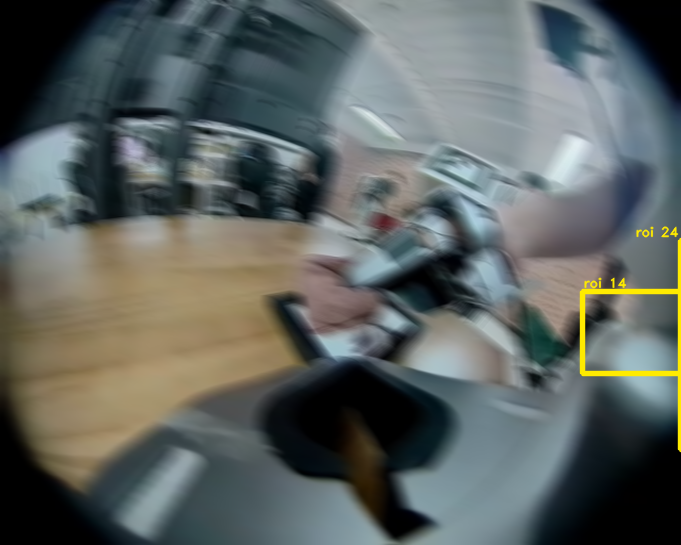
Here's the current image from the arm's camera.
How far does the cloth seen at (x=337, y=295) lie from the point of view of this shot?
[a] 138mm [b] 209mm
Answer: [a] 138mm
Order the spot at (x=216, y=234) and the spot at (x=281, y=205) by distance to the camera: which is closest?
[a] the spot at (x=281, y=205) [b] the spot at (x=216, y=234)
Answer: [b] the spot at (x=216, y=234)
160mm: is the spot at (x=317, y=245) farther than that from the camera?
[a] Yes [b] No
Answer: [a] Yes
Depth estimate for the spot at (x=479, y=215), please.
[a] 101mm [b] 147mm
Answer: [a] 101mm
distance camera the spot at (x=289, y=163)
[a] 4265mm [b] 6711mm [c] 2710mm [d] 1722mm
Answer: [c] 2710mm
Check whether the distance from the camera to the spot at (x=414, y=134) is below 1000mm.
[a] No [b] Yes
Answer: [a] No
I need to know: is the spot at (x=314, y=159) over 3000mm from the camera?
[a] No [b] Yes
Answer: [a] No
